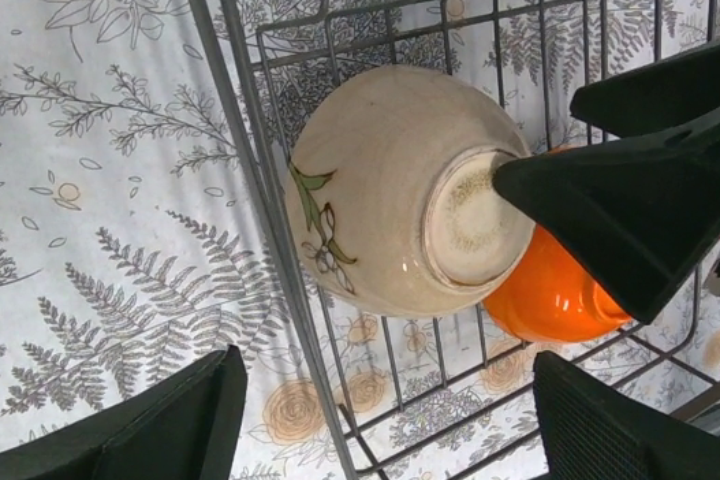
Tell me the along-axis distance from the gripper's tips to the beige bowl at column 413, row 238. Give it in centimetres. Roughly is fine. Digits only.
8
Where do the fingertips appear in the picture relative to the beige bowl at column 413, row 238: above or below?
below
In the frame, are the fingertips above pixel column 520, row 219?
no
